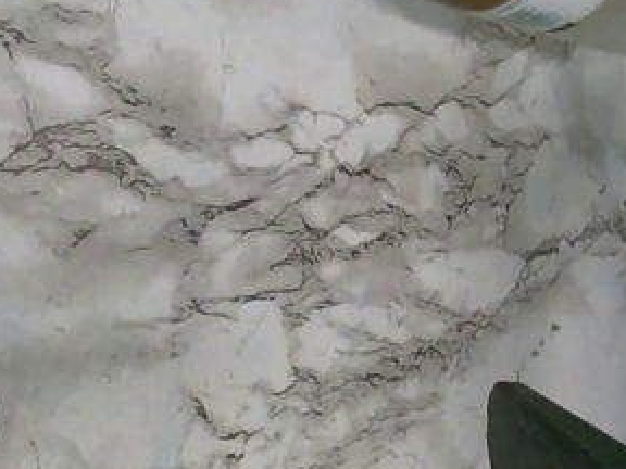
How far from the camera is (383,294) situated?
0.963 feet

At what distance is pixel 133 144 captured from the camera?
0.698 ft

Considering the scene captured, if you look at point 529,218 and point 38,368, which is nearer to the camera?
point 38,368

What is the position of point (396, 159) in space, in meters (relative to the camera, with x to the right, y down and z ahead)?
(0.028, -0.025, 0.293)

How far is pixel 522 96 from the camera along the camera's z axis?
350 millimetres

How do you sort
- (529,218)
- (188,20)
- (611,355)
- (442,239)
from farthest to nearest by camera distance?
(611,355) → (529,218) → (442,239) → (188,20)

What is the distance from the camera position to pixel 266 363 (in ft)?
0.83

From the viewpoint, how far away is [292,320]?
0.855ft

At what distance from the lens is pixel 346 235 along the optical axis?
0.28 meters

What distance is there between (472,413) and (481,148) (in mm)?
106

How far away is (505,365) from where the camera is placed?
0.36 metres

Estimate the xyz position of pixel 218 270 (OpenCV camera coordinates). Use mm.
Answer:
(-26, 10, 237)

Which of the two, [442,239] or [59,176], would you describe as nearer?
[59,176]

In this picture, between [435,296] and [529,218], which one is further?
[529,218]

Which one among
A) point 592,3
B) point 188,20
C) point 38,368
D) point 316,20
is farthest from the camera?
point 592,3

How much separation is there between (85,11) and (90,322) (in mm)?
74

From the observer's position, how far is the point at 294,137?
0.26 metres

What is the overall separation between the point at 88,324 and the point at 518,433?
0.12 metres

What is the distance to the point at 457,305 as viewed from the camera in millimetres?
328

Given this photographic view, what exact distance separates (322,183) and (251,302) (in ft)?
0.15

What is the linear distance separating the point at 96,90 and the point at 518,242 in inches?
8.30

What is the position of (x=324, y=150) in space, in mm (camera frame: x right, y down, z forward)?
(3, -25, 265)

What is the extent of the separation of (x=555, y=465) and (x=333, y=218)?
0.537 ft
